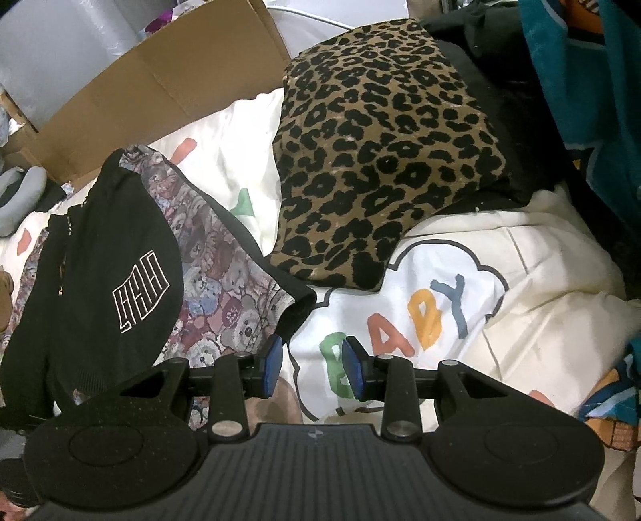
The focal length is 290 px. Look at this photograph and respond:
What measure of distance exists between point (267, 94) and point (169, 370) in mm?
466

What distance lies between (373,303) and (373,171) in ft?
0.358

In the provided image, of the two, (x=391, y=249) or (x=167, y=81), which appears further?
(x=167, y=81)

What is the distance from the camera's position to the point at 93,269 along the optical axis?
1.150ft

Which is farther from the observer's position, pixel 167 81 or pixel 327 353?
pixel 167 81

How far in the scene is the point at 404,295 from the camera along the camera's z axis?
218mm

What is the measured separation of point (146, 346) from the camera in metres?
0.261

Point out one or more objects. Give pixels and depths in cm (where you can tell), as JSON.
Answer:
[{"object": "cream sheet", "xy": [533, 321], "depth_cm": 17.2}, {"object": "flattened cardboard box", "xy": [160, 84], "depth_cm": 42.8}, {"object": "grey cushion", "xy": [20, 192]}, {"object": "teal printed fabric", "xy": [581, 80]}]

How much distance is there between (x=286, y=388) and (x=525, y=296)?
0.189 m

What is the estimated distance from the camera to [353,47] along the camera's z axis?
28.9 centimetres

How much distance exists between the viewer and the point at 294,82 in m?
0.289

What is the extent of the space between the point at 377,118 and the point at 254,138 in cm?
19.1

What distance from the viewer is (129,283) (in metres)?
0.313

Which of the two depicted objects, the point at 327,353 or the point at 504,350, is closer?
the point at 504,350

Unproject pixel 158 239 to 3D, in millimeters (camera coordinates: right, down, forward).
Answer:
(-196, -42, 333)

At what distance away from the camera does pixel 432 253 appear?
0.733ft

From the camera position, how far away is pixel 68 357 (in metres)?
0.286

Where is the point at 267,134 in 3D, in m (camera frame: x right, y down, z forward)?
(-0.067, -0.186, 0.367)
